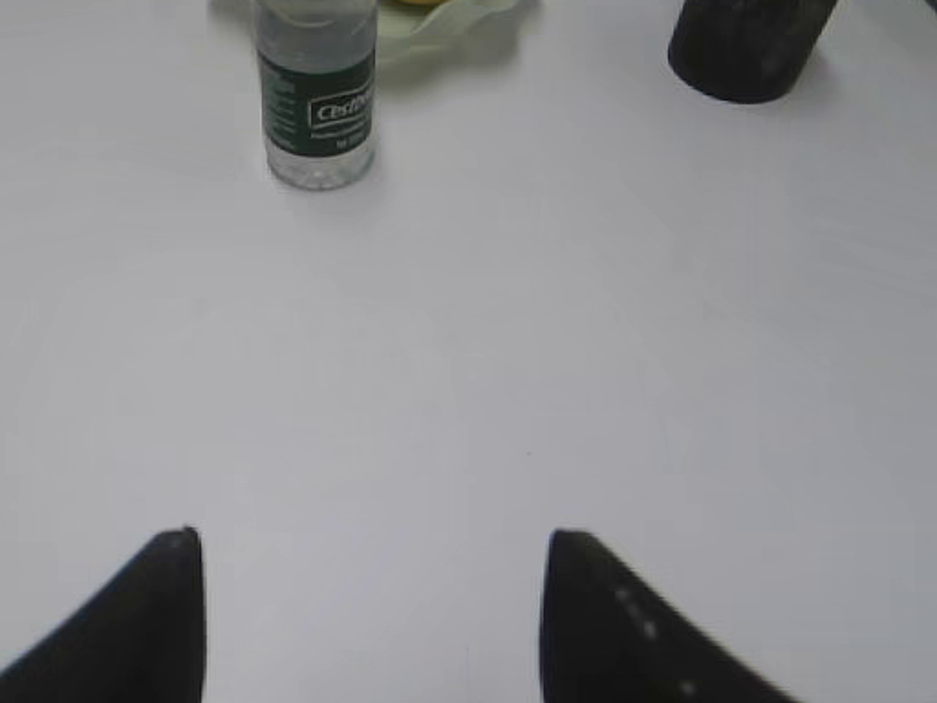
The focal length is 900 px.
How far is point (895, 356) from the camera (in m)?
0.428
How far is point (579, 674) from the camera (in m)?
0.102
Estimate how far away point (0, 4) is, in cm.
57.2
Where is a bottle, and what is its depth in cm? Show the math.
Pixel: (317, 2)
Edges: (260, 67), (374, 67)
Size in pixels = 374 - 260 = 114 px
Physical size ≈ 5.4 cm
Depth = focal length × physical size / size in pixels = 900 × 5.4 / 114 = 42.6 cm
